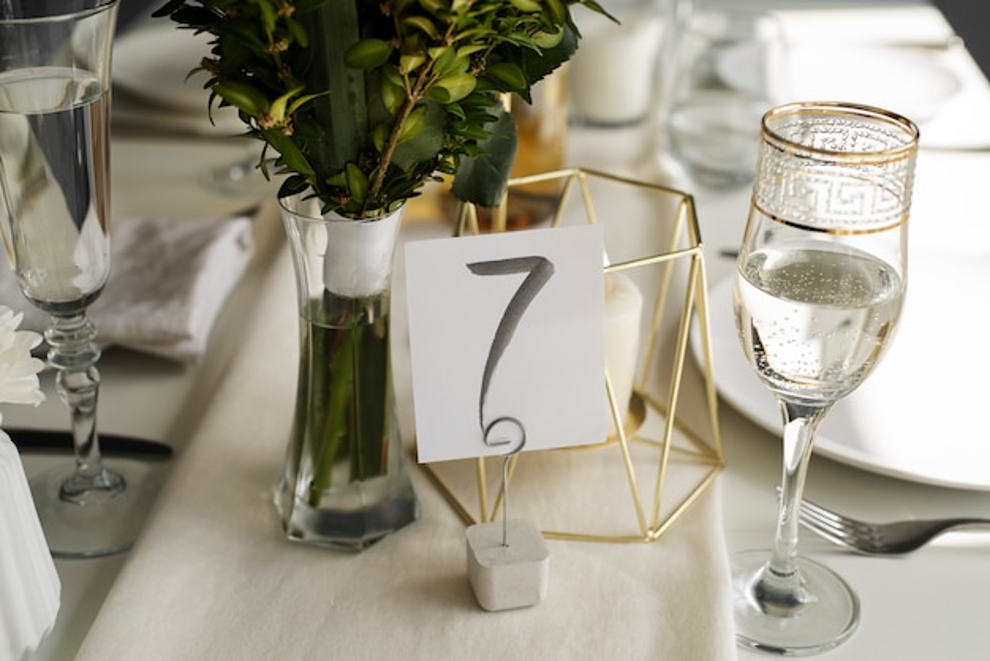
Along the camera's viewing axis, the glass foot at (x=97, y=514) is 802 millimeters out.
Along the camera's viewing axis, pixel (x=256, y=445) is 834 millimeters out.
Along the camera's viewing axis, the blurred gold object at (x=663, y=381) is 887 millimeters out.
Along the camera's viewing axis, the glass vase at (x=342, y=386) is 737 millimeters out.
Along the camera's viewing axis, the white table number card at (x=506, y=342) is 728 millimeters out.
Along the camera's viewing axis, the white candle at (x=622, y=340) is 806 millimeters out.
